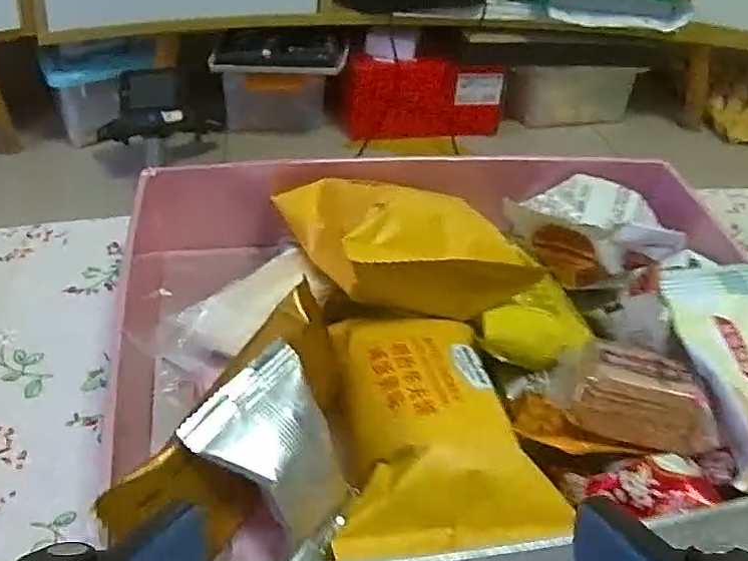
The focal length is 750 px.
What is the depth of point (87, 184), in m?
0.935
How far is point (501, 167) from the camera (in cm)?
33.2
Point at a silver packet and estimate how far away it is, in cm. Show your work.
Pixel: (265, 428)
Edges: (226, 383), (345, 508)
Size in pixels = √((345 - 226)² + (508 - 383)²) = 173 px
Actual size ≈ 4.7 cm
Distance from the camera = focal length · actual size / size in pixels = 750 · 4.7 / 173 = 20.4 cm
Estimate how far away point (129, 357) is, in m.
0.235
